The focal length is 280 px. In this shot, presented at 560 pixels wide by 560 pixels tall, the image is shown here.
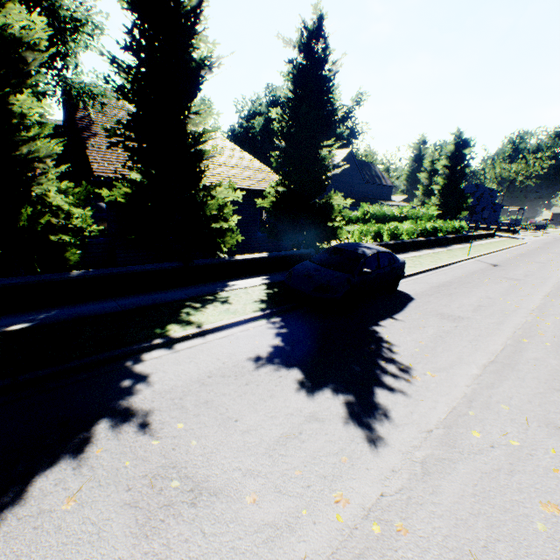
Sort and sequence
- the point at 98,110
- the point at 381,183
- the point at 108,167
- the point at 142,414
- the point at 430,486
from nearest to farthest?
the point at 430,486 → the point at 142,414 → the point at 108,167 → the point at 98,110 → the point at 381,183

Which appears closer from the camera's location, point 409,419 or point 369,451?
point 369,451

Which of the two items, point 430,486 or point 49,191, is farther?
point 49,191

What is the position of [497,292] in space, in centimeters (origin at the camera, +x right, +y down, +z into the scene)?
(835, 49, 1076)

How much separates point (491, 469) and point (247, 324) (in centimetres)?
499

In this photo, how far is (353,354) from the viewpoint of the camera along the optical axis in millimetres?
5688

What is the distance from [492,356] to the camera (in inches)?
233

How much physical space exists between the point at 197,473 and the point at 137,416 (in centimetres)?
130

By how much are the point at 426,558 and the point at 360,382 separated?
246 centimetres

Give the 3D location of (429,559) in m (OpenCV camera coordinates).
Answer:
(1.29, 2.42, 2.42)

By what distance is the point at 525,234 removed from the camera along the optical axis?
44.2 meters

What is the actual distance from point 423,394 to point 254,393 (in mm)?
2775

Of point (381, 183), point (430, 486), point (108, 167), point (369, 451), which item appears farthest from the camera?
point (381, 183)

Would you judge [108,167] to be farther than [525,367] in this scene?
Yes

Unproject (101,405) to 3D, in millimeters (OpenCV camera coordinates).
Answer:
(-2530, 1784, 3979)

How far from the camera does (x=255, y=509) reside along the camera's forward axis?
108 inches

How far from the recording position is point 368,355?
5.69m

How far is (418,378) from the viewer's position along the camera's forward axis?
4.99m

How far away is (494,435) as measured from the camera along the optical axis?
3822mm

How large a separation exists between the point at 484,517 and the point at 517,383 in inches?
126

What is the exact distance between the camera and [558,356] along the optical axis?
609 centimetres

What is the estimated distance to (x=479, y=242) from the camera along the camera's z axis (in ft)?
90.3

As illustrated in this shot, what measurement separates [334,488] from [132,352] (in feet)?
13.6
